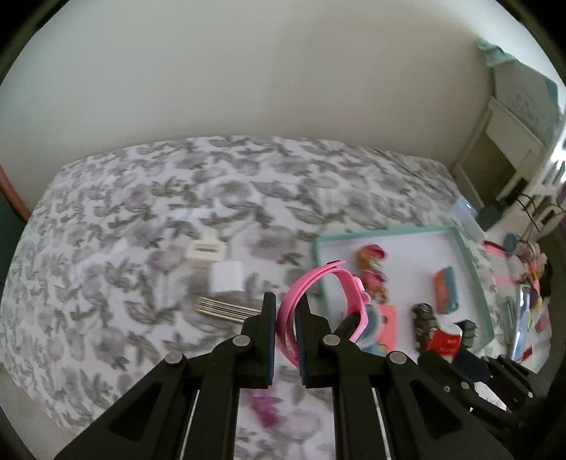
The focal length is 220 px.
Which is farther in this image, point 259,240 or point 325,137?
point 325,137

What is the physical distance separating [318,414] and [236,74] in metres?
0.607

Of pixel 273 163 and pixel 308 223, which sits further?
pixel 273 163

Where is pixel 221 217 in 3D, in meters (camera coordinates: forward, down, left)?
(0.335, -0.041, 0.097)

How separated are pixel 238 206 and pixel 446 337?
326 millimetres

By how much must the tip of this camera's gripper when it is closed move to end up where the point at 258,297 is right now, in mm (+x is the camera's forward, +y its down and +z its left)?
(143, 34, 31)

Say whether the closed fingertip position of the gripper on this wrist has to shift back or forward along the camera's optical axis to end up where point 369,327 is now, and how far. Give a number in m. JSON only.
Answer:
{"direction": "forward", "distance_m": 0.093}

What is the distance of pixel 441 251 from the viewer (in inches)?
12.56

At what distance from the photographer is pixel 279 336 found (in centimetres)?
10.5

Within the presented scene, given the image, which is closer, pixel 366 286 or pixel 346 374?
pixel 346 374

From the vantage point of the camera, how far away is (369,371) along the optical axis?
0.212 ft

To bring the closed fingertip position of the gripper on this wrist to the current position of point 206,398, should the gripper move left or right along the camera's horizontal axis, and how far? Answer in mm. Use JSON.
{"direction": "left", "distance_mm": 22}

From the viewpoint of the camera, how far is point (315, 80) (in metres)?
0.372

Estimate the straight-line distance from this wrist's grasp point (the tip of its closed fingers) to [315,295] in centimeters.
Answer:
15.8

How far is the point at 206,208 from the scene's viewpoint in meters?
0.335

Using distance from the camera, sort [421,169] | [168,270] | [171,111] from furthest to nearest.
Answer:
[421,169] → [171,111] → [168,270]

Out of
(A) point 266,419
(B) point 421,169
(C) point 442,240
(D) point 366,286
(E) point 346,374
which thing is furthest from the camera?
(B) point 421,169

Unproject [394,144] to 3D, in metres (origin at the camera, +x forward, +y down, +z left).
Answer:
(0.487, -0.266, -0.303)

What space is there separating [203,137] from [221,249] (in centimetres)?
33.4

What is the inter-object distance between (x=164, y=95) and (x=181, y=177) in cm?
24.1

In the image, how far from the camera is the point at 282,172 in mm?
392

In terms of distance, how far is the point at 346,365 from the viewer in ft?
0.206

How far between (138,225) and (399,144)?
0.637 metres

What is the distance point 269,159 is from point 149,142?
35.8 cm

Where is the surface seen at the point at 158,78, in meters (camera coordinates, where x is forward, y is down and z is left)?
(0.334, -0.386, 0.291)

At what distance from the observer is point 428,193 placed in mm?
399

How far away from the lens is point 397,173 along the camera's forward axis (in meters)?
0.424
